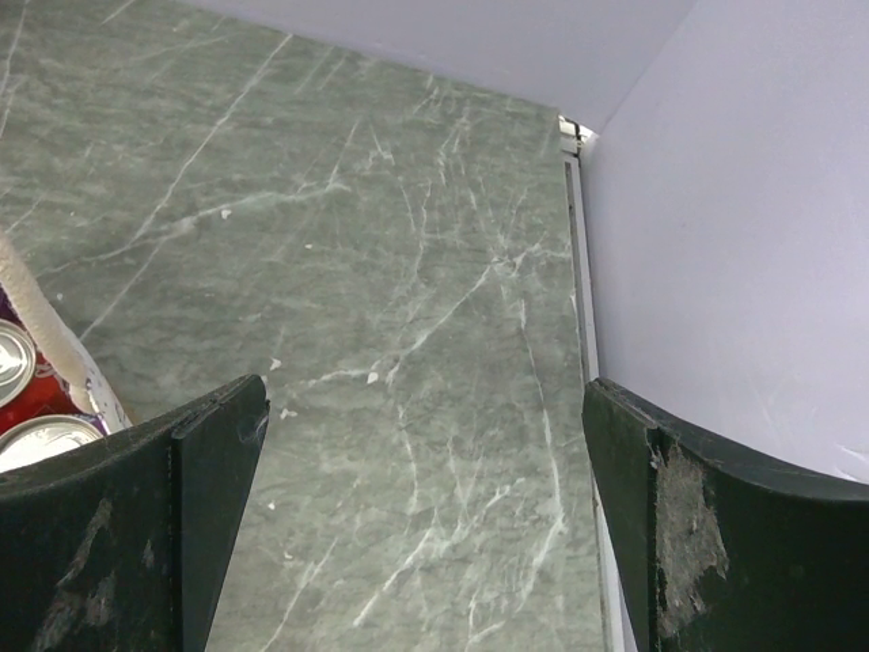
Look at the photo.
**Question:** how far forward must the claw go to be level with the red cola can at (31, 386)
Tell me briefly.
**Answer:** The red cola can at (31, 386): 0.060 m.

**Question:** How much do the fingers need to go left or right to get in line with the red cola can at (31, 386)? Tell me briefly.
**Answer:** Estimate: 0.204 m left.

